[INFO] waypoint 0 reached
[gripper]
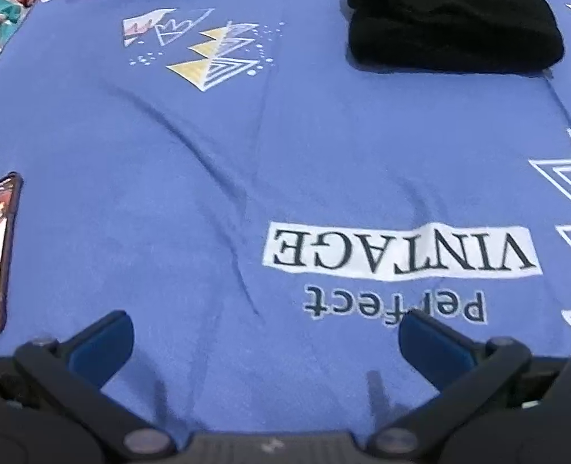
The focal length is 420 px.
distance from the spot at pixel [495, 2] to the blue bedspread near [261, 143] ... 0.25m.
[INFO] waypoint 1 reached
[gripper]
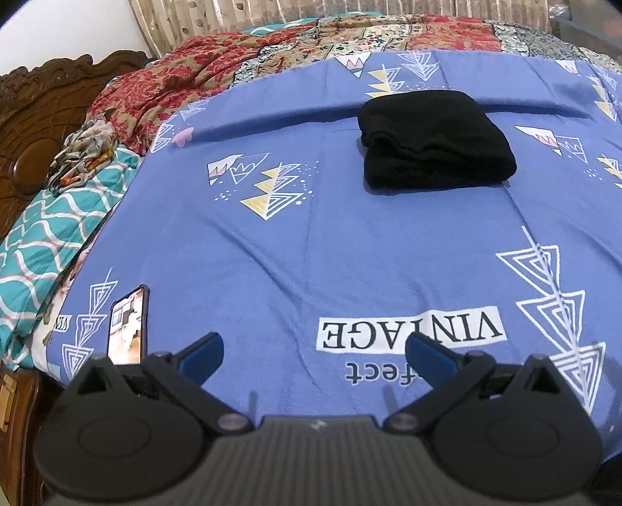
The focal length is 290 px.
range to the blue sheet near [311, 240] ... 0.32m.
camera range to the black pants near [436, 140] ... 0.31m.
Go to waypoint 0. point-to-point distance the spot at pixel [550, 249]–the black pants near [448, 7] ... 0.22m.
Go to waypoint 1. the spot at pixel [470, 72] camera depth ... 0.43m.
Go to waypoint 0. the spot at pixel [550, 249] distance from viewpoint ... 0.21m.
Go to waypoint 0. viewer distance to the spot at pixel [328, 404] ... 0.19m.
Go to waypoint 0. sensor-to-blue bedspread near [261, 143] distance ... 0.30m.
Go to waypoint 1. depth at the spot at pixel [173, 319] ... 0.30m.
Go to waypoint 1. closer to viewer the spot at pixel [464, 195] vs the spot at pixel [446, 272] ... The spot at pixel [446, 272].
